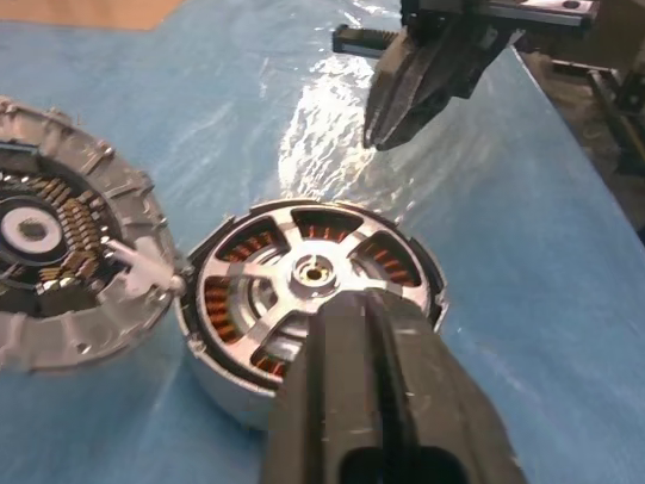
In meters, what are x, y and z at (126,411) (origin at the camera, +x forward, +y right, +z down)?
(0.158, -0.069, 0.060)

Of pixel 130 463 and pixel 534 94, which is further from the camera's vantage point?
pixel 534 94

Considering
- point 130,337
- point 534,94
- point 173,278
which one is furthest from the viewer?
point 534,94

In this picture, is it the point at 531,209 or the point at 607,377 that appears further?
the point at 531,209

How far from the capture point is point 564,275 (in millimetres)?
227

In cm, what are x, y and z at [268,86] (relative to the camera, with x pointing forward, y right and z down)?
(36.4, -4.2, -12.1)

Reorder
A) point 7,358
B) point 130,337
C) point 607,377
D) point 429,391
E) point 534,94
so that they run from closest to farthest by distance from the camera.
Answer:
point 429,391
point 7,358
point 130,337
point 607,377
point 534,94

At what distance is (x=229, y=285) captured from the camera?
0.166 meters

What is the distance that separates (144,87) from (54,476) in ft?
0.956

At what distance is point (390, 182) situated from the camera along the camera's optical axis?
273 millimetres

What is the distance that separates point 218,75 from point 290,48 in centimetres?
8.7

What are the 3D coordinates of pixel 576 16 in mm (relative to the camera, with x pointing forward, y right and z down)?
(197, 105, -94)

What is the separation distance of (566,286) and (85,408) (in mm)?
213

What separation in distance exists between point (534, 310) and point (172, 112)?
26.2cm

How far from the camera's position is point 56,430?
5.97 inches

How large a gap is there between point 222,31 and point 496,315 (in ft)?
1.257

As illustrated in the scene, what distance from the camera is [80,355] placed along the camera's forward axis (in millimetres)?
122

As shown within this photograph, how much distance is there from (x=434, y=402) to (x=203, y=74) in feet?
1.201

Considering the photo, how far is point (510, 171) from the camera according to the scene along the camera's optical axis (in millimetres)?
295

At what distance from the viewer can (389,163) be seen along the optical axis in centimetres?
28.8

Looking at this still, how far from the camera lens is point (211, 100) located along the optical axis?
13.40 inches

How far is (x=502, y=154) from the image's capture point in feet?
1.013

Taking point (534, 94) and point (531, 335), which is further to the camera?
point (534, 94)
